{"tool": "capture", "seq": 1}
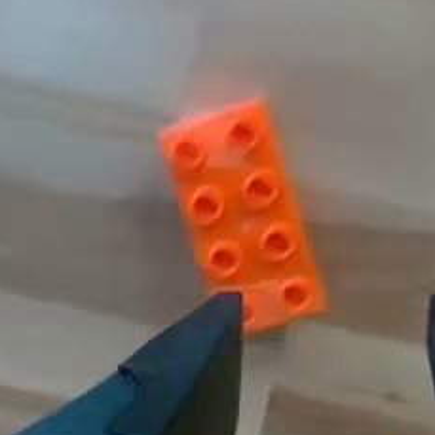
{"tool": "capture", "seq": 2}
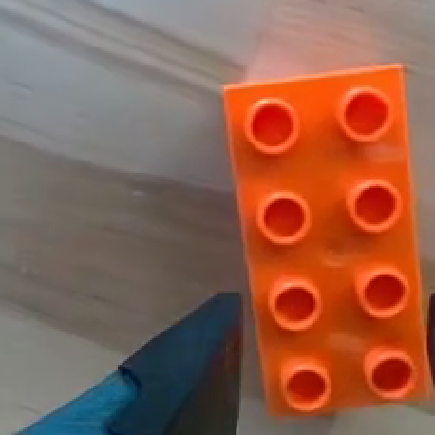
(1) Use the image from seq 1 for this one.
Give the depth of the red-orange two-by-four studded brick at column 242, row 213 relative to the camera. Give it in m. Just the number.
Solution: 0.173
